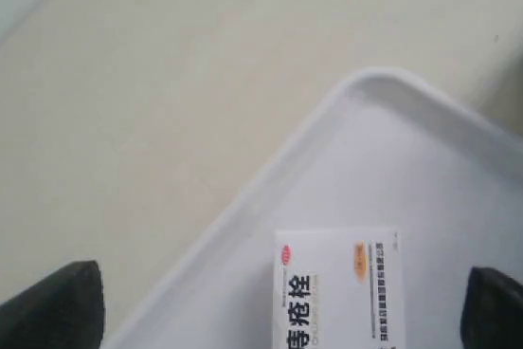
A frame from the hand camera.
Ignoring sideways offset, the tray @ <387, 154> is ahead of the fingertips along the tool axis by 14.7 cm.
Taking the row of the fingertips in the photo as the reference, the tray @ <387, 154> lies above it.
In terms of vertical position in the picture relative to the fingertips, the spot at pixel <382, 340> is further down.
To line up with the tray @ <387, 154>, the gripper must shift right.
